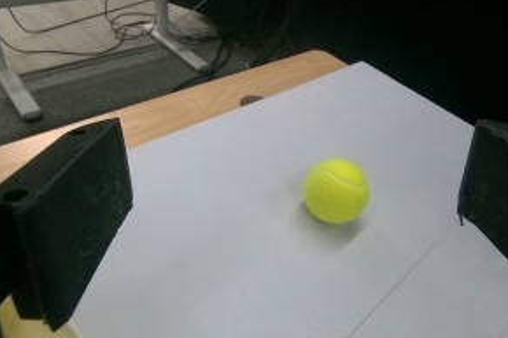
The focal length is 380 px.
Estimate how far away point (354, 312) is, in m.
0.330
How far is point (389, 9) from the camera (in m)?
1.281
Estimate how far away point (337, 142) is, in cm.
50.8
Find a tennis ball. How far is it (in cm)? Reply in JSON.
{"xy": [337, 186], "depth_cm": 36.3}
